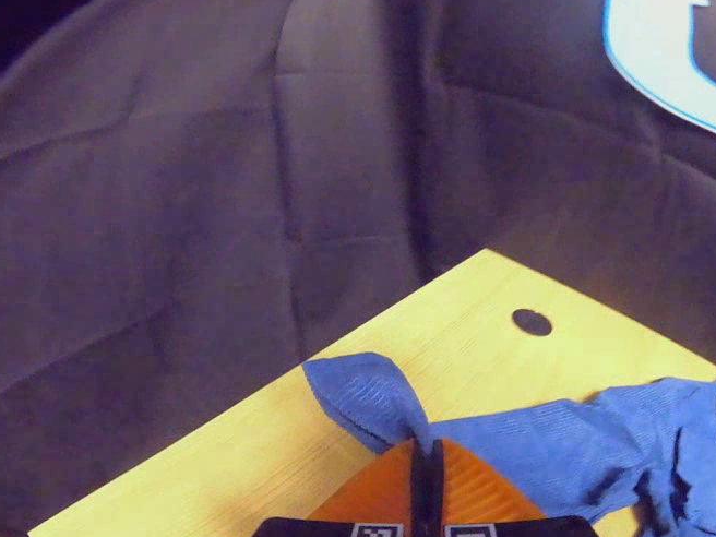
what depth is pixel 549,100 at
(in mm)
370 millimeters
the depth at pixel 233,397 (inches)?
28.0 inches
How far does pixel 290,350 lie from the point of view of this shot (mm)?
756 millimeters
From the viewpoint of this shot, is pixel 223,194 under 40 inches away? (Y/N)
Y
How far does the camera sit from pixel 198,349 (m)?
0.626 meters
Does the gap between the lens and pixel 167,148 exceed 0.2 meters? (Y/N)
Y
